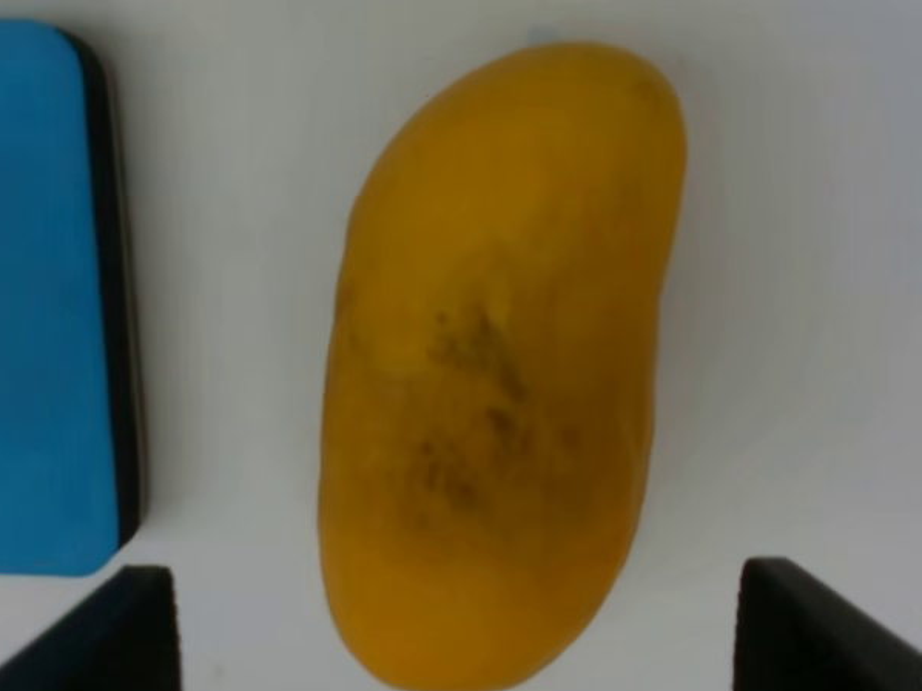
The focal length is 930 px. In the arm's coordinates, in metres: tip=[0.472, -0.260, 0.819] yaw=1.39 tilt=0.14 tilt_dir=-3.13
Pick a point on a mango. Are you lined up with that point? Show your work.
Mango: pixel (487, 414)
Going straight down, the gripper lands at: (461, 509)
Offset right in the image ~ 0.004 m
Offset up in the image ~ 0.016 m
Image right, in the arm's axes = (cos(yaw), sin(yaw)) = (cos(1.39), sin(1.39)) = (0.180, 0.984)
Image up, in the arm's axes = (-sin(yaw), cos(yaw)) = (-0.984, 0.180)
Move = offset right * image right + offset up * image up = 0.004 * (0.180, 0.984) + 0.016 * (-0.984, 0.180) = (-0.015, 0.007) m
New position = tip + move = (0.472, -0.260) + (-0.015, 0.007) = (0.457, -0.253) m
Length of the move = sqrt((-0.015)**2 + 0.007**2) = 0.017 m
Lined up (within 0.02 m)? 0.017 < 0.02, so yes
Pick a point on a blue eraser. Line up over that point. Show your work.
Blue eraser: pixel (36, 377)
Going straight down, the gripper lands at: (461, 509)
Offset right in the image ~ -0.086 m
Offset up in the image ~ 0.012 m
Image right, in the arm's axes = (cos(yaw), sin(yaw)) = (cos(1.39), sin(1.39)) = (0.180, 0.984)
Image up, in the arm's axes = (-sin(yaw), cos(yaw)) = (-0.984, 0.180)
Move = offset right * image right + offset up * image up = -0.086 * (0.180, 0.984) + 0.012 * (-0.984, 0.180) = (-0.027, -0.082) m
New position = tip + move = (0.472, -0.260) + (-0.027, -0.082) = (0.445, -0.342) m
Length of the move = sqrt((-0.027)**2 + (-0.082)**2) = 0.086 m
Lined up to begin with (within 0.02 m)? 0.086 >= 0.02, so no
